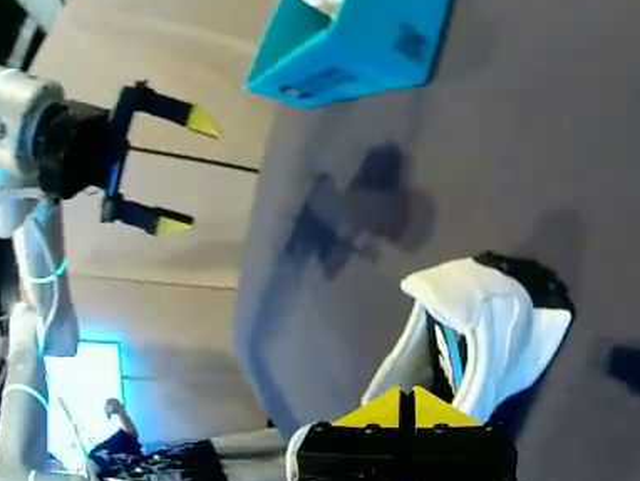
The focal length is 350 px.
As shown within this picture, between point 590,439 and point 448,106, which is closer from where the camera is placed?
point 590,439

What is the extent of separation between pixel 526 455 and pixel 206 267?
186.4 centimetres

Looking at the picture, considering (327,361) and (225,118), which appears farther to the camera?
(225,118)

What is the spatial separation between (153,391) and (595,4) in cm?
236.0

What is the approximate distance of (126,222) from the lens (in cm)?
31.3

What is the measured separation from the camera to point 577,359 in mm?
195

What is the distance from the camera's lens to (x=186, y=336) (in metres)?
1.974

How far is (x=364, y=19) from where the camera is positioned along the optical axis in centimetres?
32.6

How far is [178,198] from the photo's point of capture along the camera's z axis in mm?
1596

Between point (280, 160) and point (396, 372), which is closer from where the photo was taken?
point (396, 372)

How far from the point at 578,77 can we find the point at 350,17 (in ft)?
0.763

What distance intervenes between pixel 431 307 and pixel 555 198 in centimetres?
14.7

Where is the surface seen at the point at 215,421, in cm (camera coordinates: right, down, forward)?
(-76.0, 115.7, 206.2)

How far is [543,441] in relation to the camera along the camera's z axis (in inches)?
8.04

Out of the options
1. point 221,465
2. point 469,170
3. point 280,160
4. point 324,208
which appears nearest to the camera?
point 469,170

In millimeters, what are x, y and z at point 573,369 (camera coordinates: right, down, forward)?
(181, 96, 196)

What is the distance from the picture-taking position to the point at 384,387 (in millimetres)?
244

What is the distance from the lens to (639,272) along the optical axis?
0.163 metres

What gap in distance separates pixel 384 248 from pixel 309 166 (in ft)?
0.936

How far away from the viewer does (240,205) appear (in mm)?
1733

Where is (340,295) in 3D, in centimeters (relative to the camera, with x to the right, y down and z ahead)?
(2.8, 7.6, 48.7)

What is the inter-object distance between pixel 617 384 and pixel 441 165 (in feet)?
0.881

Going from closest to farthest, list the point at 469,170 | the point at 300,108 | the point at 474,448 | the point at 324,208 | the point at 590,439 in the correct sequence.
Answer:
the point at 474,448 → the point at 590,439 → the point at 469,170 → the point at 324,208 → the point at 300,108
